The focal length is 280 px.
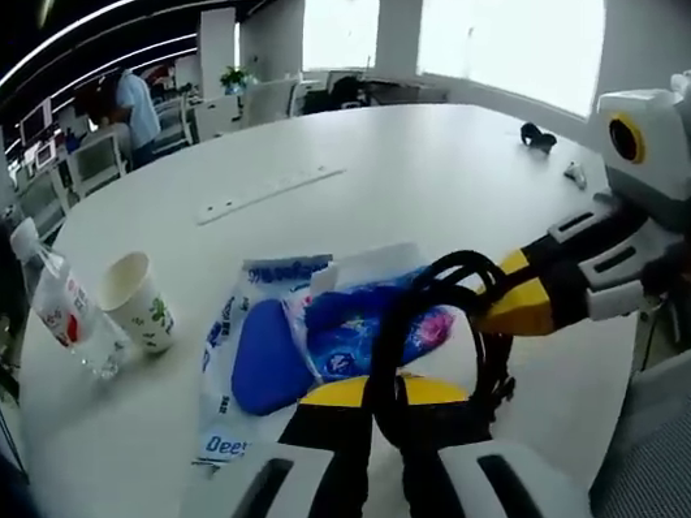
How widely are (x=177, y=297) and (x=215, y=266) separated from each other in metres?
0.06

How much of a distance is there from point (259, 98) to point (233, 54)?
4.11 metres

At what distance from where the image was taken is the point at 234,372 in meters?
0.20

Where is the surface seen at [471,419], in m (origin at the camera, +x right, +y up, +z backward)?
(0.036, -0.048, -0.065)

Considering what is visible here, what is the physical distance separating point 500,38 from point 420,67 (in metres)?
0.89

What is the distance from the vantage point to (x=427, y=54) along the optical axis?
6.796 feet

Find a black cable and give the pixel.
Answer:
[391, 331]

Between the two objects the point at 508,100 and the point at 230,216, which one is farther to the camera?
the point at 508,100

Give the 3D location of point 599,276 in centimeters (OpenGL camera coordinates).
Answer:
(11.7, -0.8, -8.7)

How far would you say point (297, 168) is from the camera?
0.55m

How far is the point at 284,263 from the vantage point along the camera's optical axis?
28.2 centimetres

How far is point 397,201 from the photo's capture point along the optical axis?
426 mm

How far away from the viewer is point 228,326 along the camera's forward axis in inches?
9.57

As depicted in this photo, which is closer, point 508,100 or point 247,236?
point 247,236

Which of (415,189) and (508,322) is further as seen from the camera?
(415,189)

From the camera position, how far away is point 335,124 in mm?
855

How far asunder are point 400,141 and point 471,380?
2.139 feet

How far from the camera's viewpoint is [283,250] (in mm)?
339
